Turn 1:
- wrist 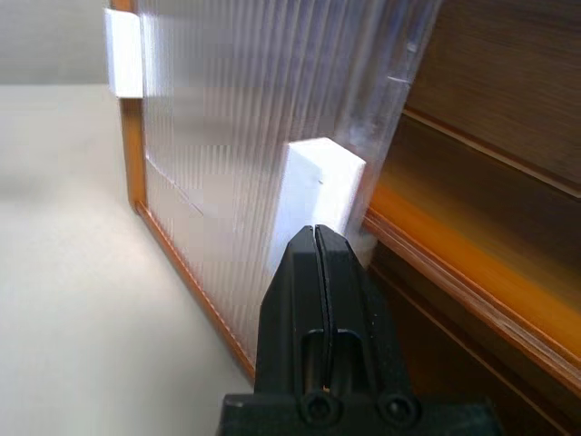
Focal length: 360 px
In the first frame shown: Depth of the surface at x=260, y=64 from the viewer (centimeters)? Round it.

15

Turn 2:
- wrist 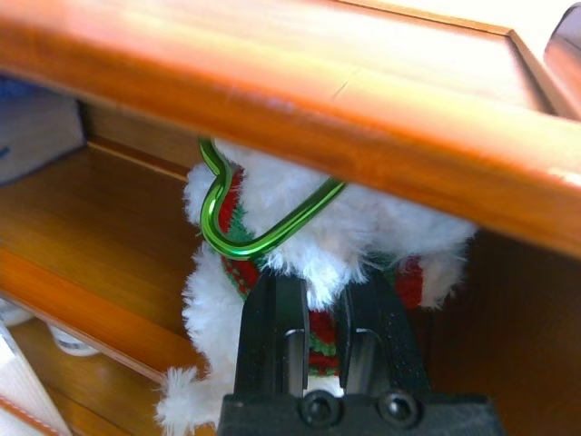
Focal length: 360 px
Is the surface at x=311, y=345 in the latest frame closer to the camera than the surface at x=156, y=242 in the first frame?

Yes

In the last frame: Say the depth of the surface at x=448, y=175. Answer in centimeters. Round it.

7

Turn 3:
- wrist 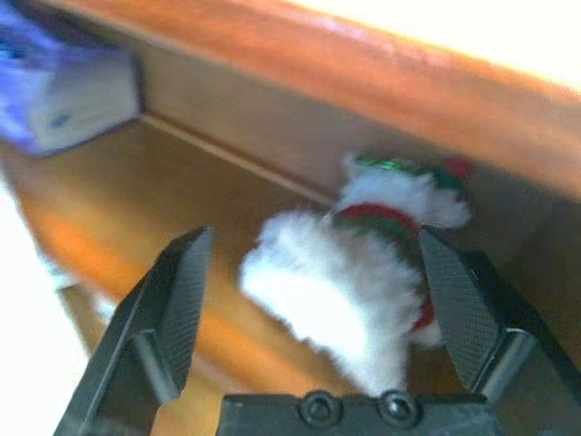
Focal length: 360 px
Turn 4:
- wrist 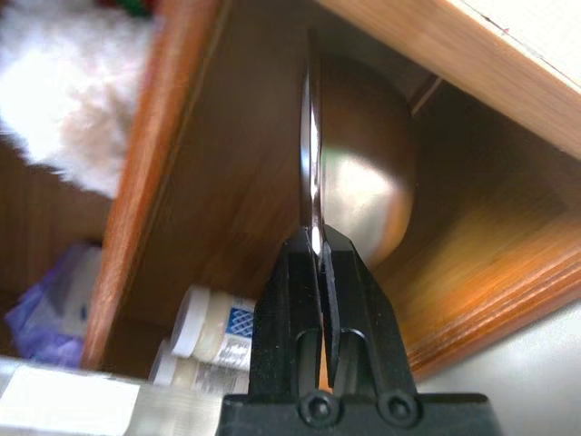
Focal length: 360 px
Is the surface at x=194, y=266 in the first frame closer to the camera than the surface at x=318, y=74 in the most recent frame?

No

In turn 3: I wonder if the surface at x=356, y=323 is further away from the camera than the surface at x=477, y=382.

Yes

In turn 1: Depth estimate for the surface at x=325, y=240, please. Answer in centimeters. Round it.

10

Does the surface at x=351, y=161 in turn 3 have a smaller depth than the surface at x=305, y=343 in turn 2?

No

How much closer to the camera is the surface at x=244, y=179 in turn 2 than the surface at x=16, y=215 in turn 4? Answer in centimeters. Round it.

24

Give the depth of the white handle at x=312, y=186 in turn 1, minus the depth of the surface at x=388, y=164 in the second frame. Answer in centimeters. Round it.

3

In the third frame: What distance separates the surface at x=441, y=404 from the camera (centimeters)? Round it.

6

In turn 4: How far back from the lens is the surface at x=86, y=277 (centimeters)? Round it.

35

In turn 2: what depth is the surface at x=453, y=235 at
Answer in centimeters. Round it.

9

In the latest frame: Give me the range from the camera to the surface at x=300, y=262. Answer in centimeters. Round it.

9

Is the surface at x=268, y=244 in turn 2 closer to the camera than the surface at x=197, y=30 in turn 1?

Yes

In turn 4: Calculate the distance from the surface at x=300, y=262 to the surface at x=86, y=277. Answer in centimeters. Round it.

33

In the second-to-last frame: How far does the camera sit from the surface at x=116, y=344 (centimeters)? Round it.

7

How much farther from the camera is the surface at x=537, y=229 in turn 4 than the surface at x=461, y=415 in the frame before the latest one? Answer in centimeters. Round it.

9

